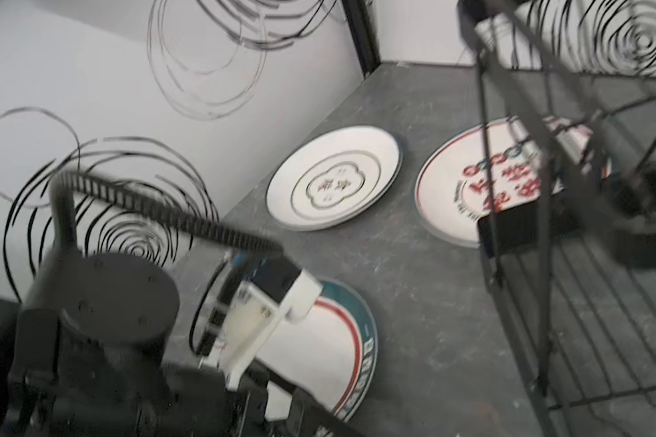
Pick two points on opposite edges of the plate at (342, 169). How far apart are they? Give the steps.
True span: about 19.4 cm
Edges: (269, 210), (398, 145)
Span in the image = sqrt((398 - 269)^2 + (210 - 145)^2) = 144 px
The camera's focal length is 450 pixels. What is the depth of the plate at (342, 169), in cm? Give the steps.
Distance = focal length * true span / span in the image = 450 * 19.4 / 144 = 60.6 cm
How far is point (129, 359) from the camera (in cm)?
22.1
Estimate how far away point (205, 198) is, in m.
0.752
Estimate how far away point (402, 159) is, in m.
0.581
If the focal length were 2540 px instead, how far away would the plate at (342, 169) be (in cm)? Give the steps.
Distance = focal length * true span / span in the image = 2540 * 19.4 / 144 = 342.2 cm
